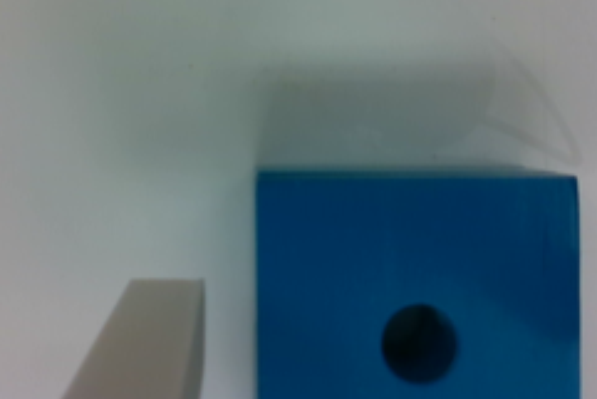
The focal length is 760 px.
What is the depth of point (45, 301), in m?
0.19
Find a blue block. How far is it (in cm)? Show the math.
Location: (476, 249)
Opposite edges: (258, 287), (578, 287)
Apparent span = 578 - 258 = 320 px
Physical span ~ 6.7 cm
Distance = focal length * physical span / apparent span = 760 * 6.7 / 320 = 15.9 cm
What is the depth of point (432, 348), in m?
0.17
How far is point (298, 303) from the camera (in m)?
0.16
